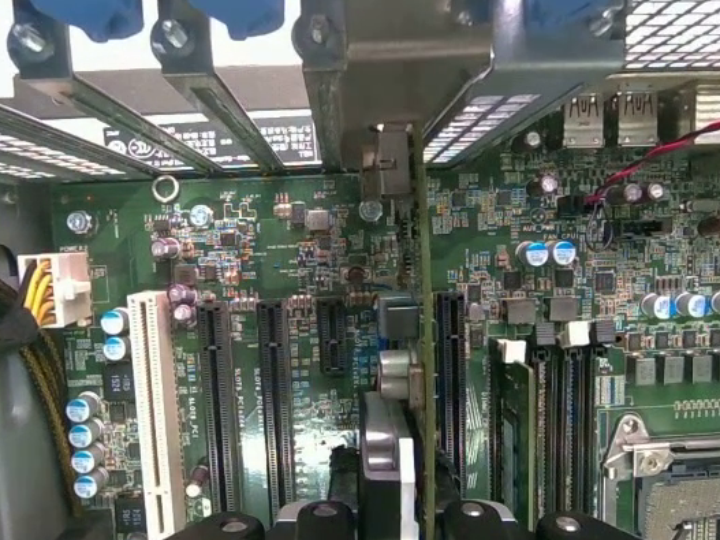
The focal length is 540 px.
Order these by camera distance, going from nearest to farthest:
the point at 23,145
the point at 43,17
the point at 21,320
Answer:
the point at 43,17 < the point at 23,145 < the point at 21,320

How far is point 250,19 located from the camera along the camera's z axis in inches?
2.85

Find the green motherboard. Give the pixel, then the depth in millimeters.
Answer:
(279, 238), 187 millimeters

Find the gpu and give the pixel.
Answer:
(400,326)

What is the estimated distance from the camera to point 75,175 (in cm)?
16.8

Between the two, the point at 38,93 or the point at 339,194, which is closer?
the point at 38,93

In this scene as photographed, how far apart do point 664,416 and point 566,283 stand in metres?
0.063

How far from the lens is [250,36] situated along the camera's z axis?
0.076 meters

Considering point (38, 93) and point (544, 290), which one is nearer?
point (38, 93)

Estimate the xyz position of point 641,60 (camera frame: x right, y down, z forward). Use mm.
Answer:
(74, -55, 144)

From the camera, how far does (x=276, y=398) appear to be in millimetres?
188

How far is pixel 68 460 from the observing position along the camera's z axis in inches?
7.30

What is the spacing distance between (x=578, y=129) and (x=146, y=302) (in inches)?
5.92

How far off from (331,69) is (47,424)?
0.168 metres

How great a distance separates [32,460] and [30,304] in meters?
0.058

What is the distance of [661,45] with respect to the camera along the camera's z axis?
13.2 cm

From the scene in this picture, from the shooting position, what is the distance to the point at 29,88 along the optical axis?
0.283 ft

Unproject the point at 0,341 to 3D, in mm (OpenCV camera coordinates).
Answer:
(-93, 18, 137)

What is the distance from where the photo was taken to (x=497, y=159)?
0.189 metres
